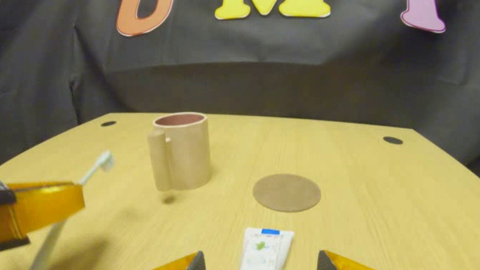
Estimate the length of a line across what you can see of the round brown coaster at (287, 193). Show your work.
Actual size ≈ 9.2 cm
Edge pixels: (253, 193), (320, 193)
Size in the image = 320 − 253 = 67 px
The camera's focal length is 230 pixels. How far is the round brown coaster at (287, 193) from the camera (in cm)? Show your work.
Distance = focal length × actual size / size in the image = 230 × 9.2 / 67 = 31.6 cm
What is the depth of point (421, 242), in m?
0.20
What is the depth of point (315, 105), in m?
0.66
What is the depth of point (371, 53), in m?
0.55
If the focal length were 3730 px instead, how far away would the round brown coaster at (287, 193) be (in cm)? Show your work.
Distance = focal length × actual size / size in the image = 3730 × 9.2 / 67 = 512.2 cm
